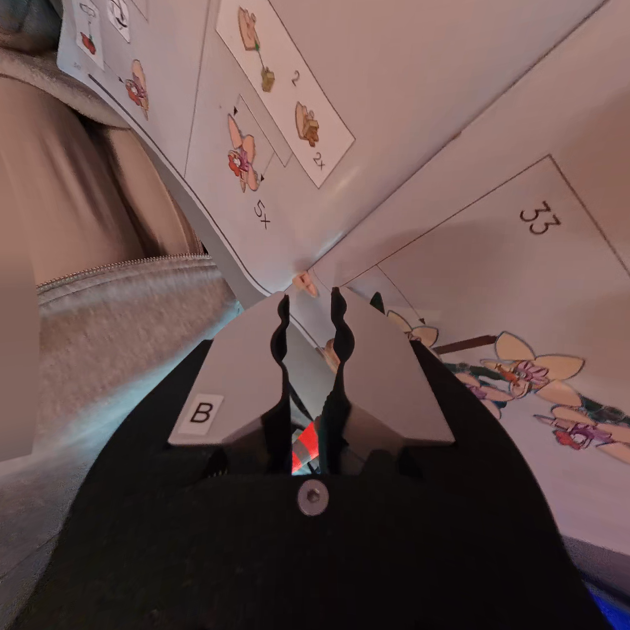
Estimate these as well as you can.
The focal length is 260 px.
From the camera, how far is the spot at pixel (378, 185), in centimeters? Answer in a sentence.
From where the picture was taken, the spot at pixel (378, 185) is about 10.4 cm away.
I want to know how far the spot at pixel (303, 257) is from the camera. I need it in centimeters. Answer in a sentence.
In this image, the depth of the spot at pixel (303, 257) is roughly 15.5 cm.
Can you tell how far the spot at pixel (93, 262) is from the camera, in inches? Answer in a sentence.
The spot at pixel (93, 262) is at a depth of 9.2 in.
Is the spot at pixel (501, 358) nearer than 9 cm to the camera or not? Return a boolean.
False
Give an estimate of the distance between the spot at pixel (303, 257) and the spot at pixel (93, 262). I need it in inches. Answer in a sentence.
In the real scene, the spot at pixel (303, 257) and the spot at pixel (93, 262) are separated by 8.1 in, point to point.
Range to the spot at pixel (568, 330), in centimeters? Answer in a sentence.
Looking through the camera, the spot at pixel (568, 330) is about 9.1 cm away.
